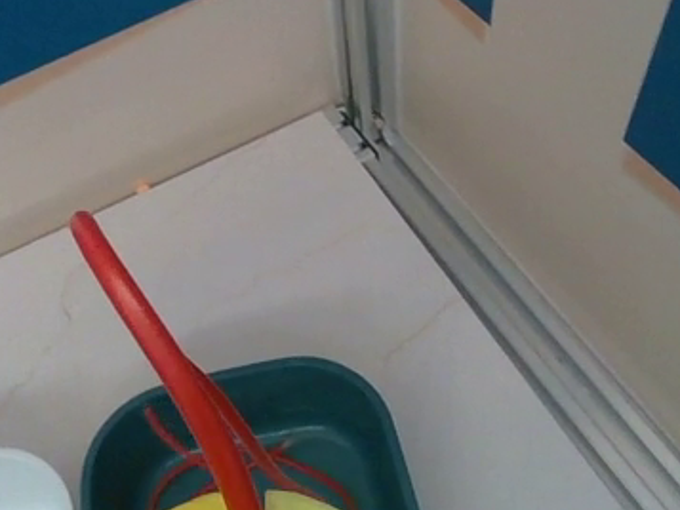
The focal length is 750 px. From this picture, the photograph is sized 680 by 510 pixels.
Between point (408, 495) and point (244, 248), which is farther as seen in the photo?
point (244, 248)

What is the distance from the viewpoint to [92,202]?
57.3 cm

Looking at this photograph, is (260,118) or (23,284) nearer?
(23,284)

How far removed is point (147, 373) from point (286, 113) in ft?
0.81

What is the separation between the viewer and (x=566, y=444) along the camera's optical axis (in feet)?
1.43

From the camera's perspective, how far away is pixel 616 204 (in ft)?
1.37

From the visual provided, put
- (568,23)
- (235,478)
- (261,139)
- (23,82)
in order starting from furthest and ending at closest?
(261,139), (23,82), (568,23), (235,478)

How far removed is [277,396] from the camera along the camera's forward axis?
16.68 inches

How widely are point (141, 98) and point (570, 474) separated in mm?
371

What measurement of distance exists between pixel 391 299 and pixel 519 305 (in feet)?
0.28

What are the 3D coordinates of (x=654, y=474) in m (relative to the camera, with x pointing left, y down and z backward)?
(-0.174, 0.123, -0.439)

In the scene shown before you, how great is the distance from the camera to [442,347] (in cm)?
47.6

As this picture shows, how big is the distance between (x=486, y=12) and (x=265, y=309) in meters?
0.23

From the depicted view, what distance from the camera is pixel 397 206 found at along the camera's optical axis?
0.56 m

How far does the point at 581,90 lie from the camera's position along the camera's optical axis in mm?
402

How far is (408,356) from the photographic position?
47.3cm

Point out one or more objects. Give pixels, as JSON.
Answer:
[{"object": "single red cable", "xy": [149, 318]}]

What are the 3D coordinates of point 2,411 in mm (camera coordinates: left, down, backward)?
(222, 104, -469)
